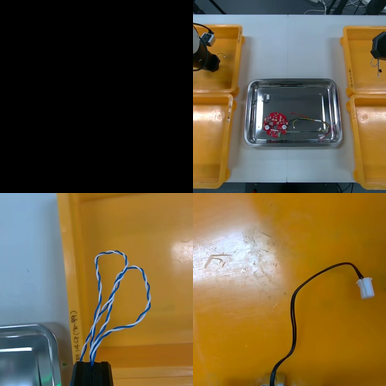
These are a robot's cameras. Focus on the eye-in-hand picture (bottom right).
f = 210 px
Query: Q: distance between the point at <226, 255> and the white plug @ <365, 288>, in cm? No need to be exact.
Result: Roughly 6 centimetres
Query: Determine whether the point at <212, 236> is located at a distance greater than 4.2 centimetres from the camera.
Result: Yes
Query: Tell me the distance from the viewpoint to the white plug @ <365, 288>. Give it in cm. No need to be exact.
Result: Roughly 9 centimetres
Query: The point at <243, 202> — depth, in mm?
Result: Roughly 93 millimetres
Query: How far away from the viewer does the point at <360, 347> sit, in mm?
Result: Roughly 100 millimetres
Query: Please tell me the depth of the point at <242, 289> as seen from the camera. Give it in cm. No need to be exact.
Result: Roughly 10 centimetres
